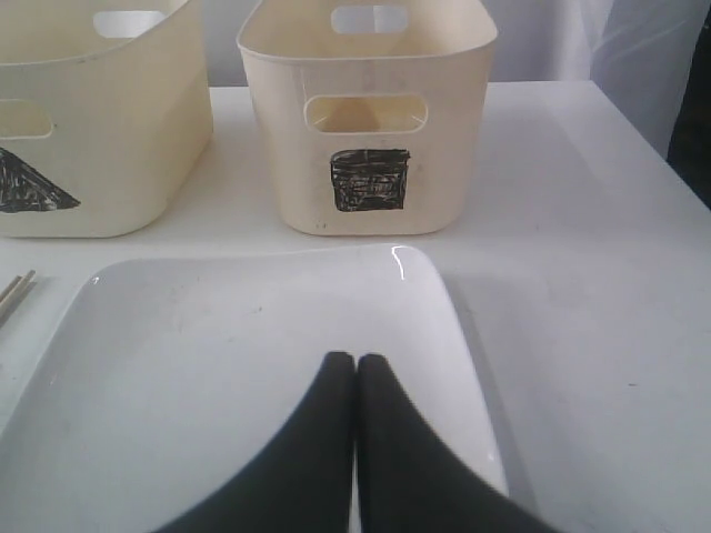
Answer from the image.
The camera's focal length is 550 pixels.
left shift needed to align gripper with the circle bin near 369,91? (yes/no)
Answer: No.
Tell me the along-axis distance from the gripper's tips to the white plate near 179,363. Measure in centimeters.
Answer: 19.6 cm.
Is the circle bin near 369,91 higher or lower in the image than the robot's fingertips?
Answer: Higher.
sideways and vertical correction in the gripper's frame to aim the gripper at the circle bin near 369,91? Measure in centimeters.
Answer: Right 1.3 cm, then up 4.1 cm.
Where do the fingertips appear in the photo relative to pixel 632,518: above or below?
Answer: Above.
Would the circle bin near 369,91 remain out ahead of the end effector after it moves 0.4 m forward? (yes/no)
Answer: No.
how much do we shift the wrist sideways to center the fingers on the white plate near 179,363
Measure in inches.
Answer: Left 4.2 in.
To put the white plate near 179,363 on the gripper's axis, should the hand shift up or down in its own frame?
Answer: Down.
